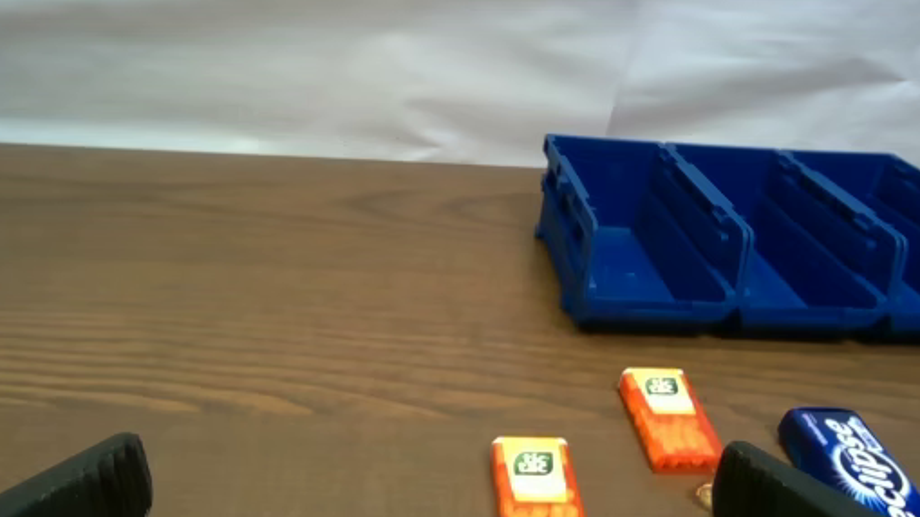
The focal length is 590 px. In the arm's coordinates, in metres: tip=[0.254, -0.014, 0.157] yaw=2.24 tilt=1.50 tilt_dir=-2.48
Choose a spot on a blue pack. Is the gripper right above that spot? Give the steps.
Blue pack: at (835, 451)
Spot straight below the gripper: below the picture
Error right in the picture: about 0.208 m
Error up in the picture: about 0.145 m
Picture right, in the arm's axes = (cos(yaw), sin(yaw)) = (cos(2.24), sin(2.24)) = (-0.620, 0.784)
Picture up, in the arm's axes = (-sin(yaw), cos(yaw)) = (-0.784, -0.620)
Move = error right * picture right + error up * picture up = 0.208 * (-0.620, 0.784) + 0.145 * (-0.784, -0.620) = (-0.243, 0.073) m
Goal = tip + move = (0.254, -0.014) + (-0.243, 0.073) = (0.011, 0.059) m
Distance to move = sqrt((-0.243)^2 + 0.073^2) = 0.254 m
Lined up (within 0.02 m)? 0.254 >= 0.02, so no
